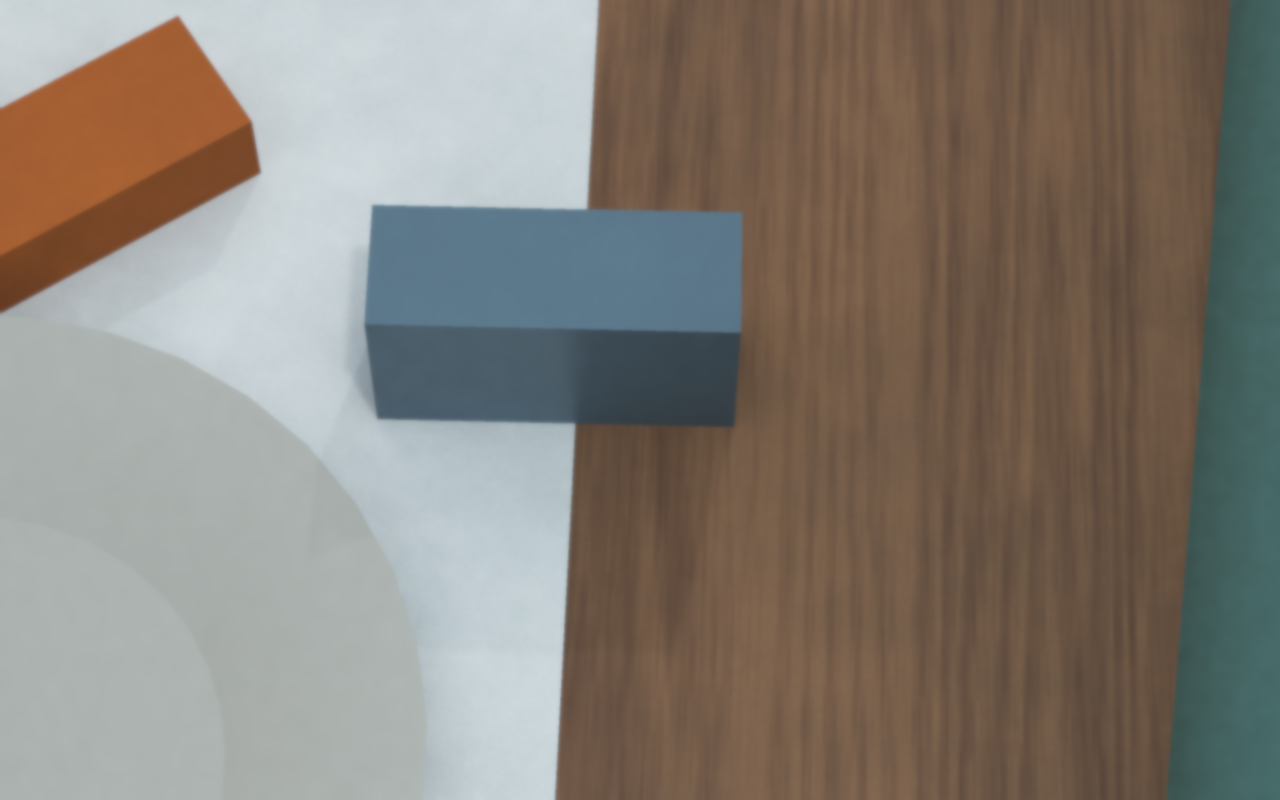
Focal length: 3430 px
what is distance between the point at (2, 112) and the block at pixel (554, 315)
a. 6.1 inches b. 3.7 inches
a
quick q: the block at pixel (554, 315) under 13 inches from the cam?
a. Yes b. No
b
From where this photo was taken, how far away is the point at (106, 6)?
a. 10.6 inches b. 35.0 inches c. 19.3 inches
b
